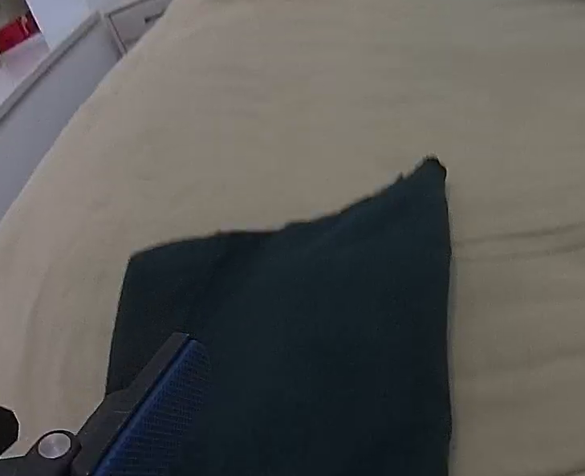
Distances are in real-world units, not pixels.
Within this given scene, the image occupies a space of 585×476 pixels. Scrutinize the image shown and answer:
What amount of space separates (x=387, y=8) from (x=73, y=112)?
1442 millimetres

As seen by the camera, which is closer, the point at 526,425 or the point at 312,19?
the point at 526,425

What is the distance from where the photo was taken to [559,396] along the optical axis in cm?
24.4

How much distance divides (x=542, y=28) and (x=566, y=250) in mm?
363

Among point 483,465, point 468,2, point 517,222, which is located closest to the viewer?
point 483,465

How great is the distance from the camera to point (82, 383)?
38.8 centimetres

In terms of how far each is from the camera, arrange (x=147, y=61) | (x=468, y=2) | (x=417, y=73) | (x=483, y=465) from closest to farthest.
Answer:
(x=483, y=465)
(x=417, y=73)
(x=468, y=2)
(x=147, y=61)

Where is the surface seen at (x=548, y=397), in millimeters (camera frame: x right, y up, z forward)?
(141, -95, 246)

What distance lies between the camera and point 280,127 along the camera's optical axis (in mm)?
543

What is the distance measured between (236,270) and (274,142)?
20.0cm

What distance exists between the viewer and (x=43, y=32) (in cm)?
195.0

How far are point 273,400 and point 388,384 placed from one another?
7.1 centimetres

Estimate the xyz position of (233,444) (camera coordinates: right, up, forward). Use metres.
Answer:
(-0.040, -0.122, 0.278)

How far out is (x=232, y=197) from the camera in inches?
19.07

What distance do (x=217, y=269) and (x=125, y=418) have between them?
0.287m

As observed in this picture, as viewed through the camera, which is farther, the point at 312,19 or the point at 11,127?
the point at 11,127

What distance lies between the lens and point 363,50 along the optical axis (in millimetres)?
615

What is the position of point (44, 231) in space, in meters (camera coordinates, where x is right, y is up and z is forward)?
(-0.321, 0.002, 0.580)

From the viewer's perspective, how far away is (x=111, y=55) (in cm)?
193.1

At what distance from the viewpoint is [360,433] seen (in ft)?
0.832

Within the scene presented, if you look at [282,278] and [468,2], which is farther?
[468,2]

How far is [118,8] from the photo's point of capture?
71.86 inches

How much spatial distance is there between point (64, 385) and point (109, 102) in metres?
0.552
